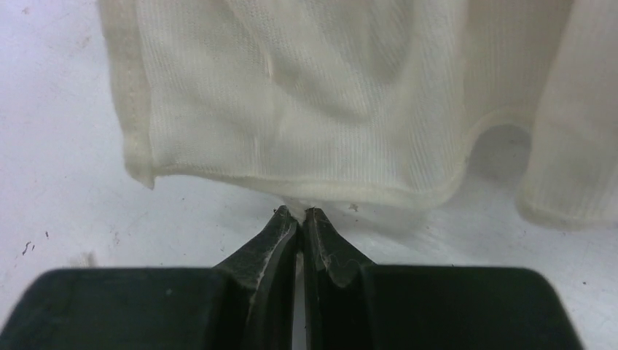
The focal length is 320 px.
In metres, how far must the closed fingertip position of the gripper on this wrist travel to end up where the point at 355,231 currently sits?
0.027

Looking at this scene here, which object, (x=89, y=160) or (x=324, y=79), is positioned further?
(x=89, y=160)

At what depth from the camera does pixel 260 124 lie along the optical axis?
0.116 metres

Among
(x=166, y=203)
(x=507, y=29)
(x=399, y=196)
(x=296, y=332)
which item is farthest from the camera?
(x=166, y=203)

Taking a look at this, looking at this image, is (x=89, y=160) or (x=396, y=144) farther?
(x=89, y=160)

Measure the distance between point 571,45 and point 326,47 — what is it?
0.223ft

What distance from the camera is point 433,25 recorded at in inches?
3.69

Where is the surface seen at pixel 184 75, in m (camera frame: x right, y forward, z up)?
(-0.043, 0.112, 0.035)

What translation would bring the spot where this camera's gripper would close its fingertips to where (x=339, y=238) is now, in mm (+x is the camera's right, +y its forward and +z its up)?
(14, -48, -2)

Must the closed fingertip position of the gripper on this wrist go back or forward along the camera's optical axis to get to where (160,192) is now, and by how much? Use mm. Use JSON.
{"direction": "forward", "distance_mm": 29}

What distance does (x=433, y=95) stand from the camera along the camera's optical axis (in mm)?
101

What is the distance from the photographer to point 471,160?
142mm

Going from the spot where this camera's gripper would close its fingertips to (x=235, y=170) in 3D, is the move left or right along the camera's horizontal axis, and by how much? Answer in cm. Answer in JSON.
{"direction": "left", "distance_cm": 2.4}

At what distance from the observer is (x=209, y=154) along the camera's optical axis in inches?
4.67

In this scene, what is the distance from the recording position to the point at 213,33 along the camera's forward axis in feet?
0.357

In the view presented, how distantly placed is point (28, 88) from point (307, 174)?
238mm

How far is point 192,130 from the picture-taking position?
0.117 meters

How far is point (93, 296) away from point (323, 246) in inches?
2.73

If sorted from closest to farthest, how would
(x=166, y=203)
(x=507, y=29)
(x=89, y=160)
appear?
(x=507, y=29)
(x=166, y=203)
(x=89, y=160)

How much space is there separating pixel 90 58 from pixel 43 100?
0.045 m

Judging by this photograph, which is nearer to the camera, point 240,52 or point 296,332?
point 240,52

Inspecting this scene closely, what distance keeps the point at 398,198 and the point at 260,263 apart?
61mm

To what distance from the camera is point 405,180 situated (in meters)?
0.114

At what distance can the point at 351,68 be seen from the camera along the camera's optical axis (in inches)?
4.26

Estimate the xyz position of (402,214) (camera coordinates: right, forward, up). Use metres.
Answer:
(0.044, 0.144, -0.018)

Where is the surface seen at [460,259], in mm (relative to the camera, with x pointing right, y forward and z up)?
(65, 133, -36)
